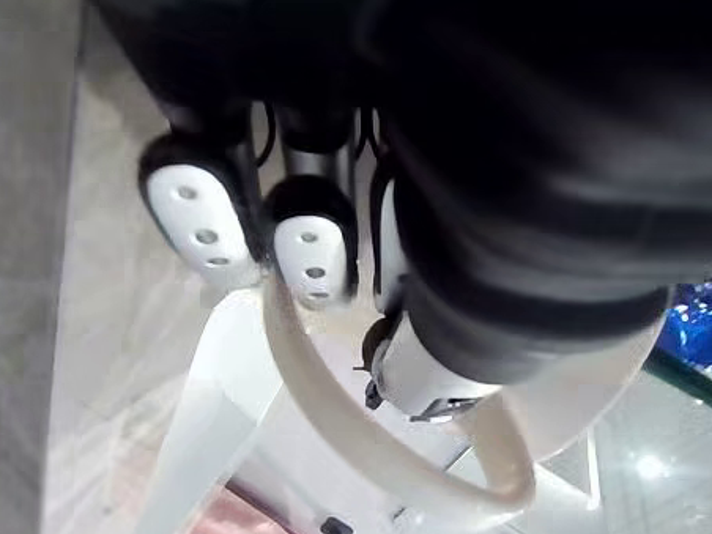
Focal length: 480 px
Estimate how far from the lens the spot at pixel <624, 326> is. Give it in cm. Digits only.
6.5
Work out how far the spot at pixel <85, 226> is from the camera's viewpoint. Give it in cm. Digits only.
9.5
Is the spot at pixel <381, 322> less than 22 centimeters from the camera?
yes
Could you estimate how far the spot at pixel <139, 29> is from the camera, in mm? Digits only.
66
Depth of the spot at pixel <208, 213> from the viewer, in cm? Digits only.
9.4
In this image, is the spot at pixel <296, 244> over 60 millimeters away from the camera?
yes
